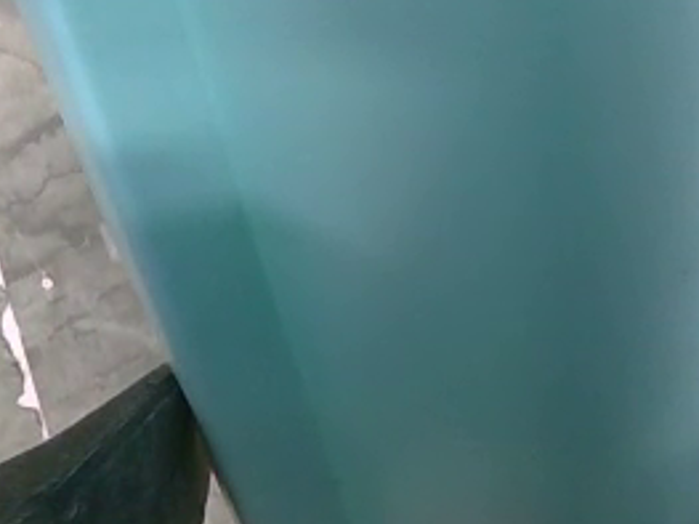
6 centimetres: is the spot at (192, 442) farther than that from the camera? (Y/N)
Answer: Y
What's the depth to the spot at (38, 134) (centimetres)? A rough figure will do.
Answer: About 20 centimetres from the camera.
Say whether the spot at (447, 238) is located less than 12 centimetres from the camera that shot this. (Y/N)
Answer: Y
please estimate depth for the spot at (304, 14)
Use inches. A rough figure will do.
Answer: 3 inches, roughly.
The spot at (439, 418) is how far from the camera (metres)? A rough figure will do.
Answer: Close to 0.10 metres.
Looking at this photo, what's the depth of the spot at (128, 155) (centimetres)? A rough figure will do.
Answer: The depth is 11 centimetres.
